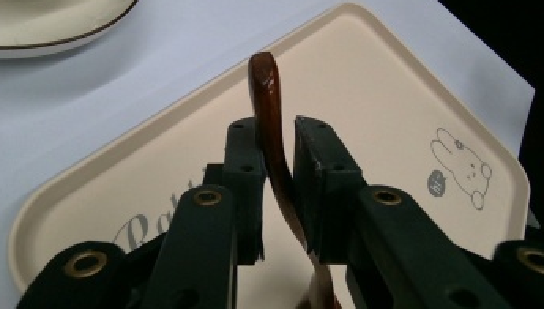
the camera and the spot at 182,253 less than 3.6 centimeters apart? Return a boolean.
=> false
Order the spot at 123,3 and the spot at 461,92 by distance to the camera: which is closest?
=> the spot at 123,3
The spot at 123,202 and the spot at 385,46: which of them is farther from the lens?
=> the spot at 385,46
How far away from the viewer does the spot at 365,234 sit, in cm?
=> approx. 7.4 centimeters
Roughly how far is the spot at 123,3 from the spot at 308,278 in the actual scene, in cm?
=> approx. 20.0 centimeters
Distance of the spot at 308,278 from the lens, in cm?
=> approx. 20.9 centimeters
